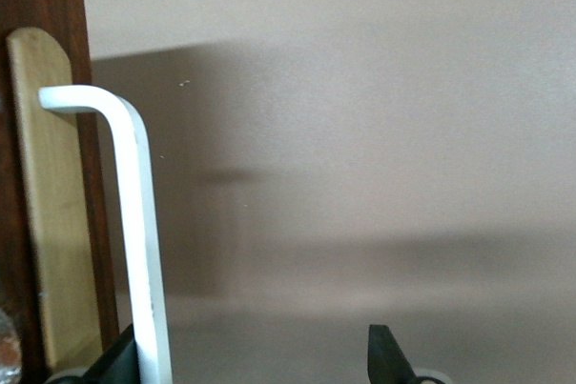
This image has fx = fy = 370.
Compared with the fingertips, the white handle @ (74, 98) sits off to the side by 0.061 m left.
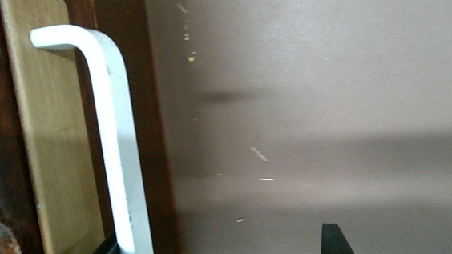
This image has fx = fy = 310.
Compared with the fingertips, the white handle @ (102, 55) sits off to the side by 0.048 m left.
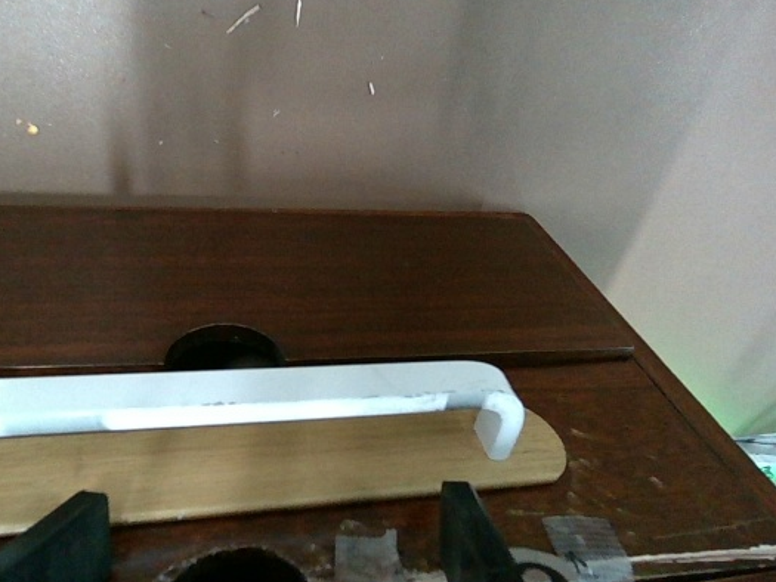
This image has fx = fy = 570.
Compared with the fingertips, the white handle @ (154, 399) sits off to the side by 0.026 m left.
